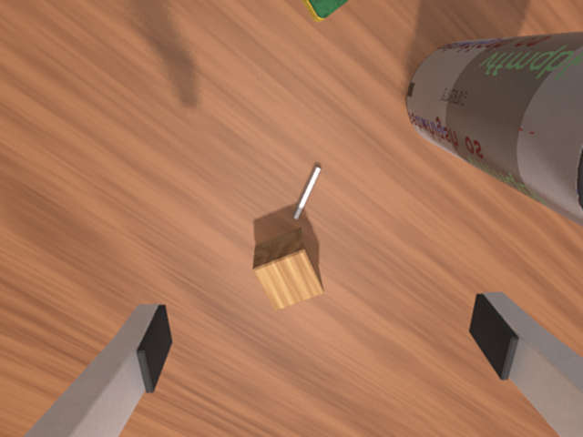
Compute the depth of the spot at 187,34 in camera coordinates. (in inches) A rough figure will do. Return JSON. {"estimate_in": 7}
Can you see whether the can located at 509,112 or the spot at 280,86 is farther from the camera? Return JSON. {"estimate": "spot at 280,86"}
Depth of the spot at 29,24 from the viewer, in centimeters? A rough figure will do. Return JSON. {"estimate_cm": 19}
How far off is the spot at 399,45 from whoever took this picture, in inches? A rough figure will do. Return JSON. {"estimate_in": 8}
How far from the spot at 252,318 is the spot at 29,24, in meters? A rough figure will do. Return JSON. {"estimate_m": 0.20}
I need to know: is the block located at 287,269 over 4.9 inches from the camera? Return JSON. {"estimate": true}
